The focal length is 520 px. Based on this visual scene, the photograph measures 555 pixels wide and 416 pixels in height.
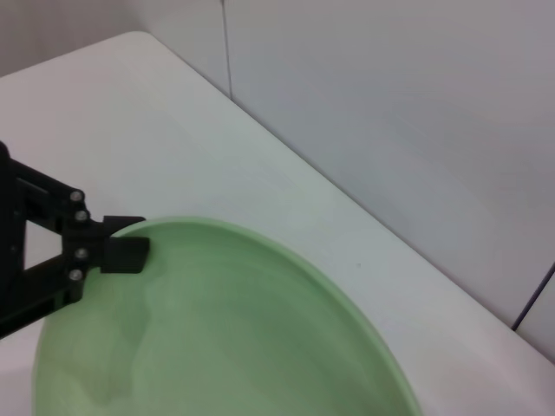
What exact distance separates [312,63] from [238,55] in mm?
110

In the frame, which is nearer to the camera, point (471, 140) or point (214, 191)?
point (471, 140)

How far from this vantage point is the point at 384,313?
0.39 m

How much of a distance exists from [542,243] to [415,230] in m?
0.10

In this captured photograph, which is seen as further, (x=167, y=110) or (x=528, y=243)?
(x=167, y=110)

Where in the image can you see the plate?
(225, 328)

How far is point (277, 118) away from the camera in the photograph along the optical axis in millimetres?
501

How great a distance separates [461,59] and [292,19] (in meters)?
0.16

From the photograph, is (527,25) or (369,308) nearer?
(527,25)

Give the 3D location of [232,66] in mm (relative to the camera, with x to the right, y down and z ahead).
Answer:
(-50, -142, 523)

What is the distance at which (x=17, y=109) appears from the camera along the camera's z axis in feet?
1.74

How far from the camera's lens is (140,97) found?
550mm

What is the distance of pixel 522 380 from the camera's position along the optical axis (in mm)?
354

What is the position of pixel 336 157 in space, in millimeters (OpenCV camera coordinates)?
(46, -45, 456)

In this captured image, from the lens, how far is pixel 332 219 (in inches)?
17.47

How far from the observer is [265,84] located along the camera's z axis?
1.612 ft

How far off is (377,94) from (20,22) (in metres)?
0.81

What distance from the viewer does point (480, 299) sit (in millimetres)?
397
